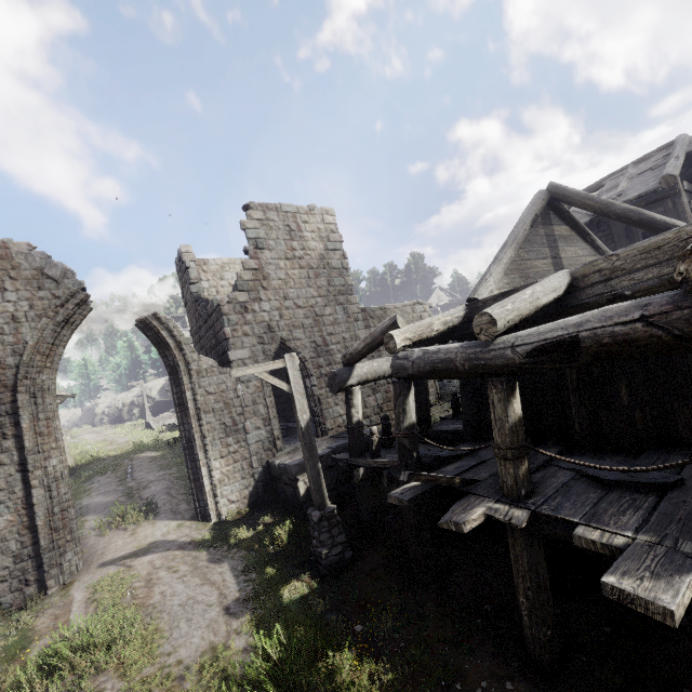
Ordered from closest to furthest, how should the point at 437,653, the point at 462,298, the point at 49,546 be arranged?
the point at 437,653 < the point at 49,546 < the point at 462,298

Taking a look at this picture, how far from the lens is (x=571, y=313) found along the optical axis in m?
5.86

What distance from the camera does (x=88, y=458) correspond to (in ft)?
72.1

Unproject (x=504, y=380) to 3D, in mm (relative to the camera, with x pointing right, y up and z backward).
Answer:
(2159, -464, -4715)

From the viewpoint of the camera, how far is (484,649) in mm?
5105

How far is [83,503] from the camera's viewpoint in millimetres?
14477

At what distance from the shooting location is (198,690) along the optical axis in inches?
203

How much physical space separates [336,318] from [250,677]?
11616mm

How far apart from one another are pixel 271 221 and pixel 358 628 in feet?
43.5

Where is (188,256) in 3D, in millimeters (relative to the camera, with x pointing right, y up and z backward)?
(-7254, 4113, -15953)

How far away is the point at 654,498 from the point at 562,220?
9.69 meters

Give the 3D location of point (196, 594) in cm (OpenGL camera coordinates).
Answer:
(-318, -526, -734)

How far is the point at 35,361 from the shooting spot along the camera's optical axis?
922cm

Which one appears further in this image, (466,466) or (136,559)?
(136,559)

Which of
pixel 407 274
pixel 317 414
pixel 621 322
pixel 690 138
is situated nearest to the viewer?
pixel 621 322

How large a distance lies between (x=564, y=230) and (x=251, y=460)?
41.6 feet

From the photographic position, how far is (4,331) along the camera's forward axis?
913 centimetres

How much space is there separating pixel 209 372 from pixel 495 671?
10258mm

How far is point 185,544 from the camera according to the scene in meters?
9.55

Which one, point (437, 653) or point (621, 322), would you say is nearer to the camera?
point (621, 322)

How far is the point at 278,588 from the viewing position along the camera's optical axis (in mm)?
7121

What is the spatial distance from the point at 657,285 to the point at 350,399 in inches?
242

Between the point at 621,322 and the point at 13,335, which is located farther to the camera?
the point at 13,335
